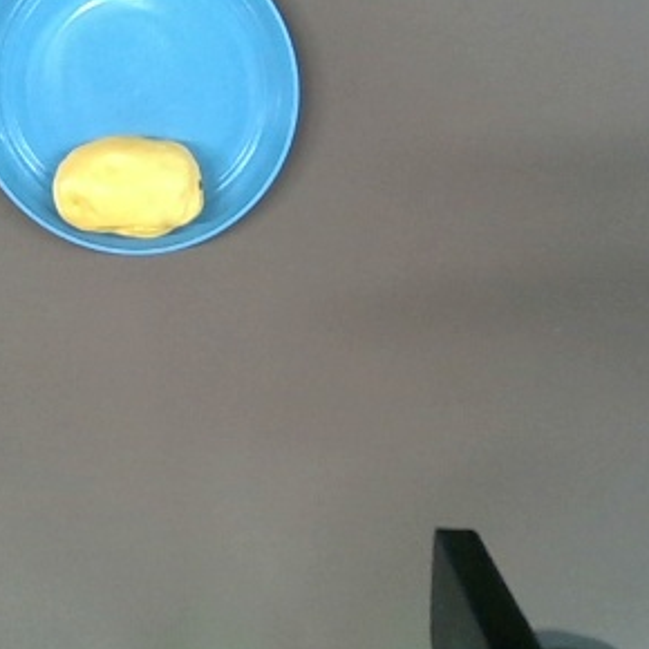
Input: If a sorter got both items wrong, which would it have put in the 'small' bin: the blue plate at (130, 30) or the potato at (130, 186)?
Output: the blue plate
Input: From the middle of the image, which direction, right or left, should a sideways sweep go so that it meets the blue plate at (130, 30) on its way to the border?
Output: left
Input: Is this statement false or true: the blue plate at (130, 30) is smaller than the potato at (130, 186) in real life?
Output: false
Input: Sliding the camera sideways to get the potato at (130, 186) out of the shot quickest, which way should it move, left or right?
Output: right
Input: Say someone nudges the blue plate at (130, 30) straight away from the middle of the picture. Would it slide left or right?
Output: left
